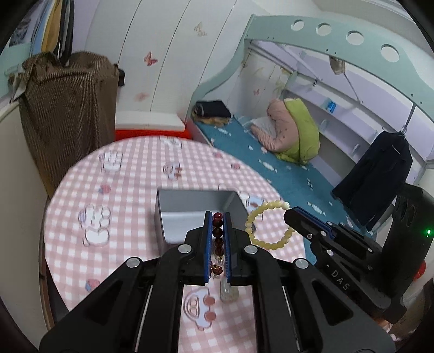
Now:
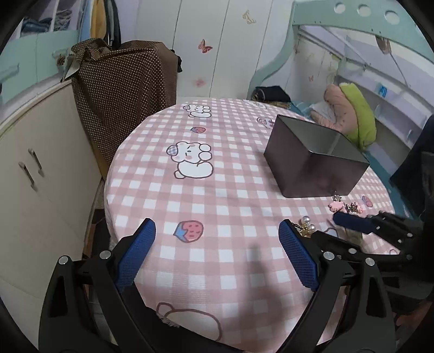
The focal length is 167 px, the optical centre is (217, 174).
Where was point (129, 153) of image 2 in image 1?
[54, 219]
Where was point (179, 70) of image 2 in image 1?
[122, 84]
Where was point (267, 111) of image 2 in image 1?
[180, 151]
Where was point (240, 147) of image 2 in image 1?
[135, 209]
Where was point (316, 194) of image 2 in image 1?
hidden
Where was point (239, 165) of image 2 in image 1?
[129, 231]
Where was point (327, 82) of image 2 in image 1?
[273, 95]
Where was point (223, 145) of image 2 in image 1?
[120, 209]
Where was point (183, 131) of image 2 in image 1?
[92, 192]
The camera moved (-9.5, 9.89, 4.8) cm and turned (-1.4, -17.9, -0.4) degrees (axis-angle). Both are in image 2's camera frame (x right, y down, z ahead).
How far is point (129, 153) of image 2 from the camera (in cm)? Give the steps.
Same point in image 1: (54, 219)
Lens distortion: too large to triangulate
Depth ≈ 20.8 cm
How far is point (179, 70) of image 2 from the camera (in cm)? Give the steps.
Same point in image 1: (122, 84)
Lens distortion: too large to triangulate
Depth ≈ 113.3 cm
